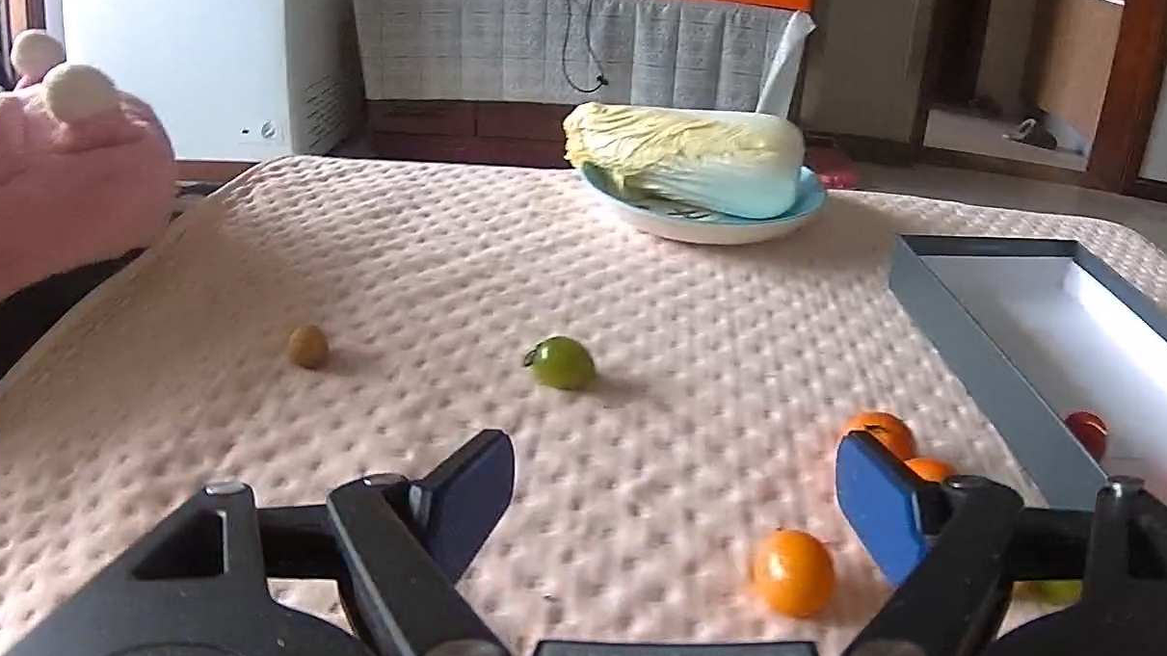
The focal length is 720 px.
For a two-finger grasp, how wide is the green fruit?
Approx. 1.2 inches
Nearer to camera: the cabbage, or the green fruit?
The green fruit
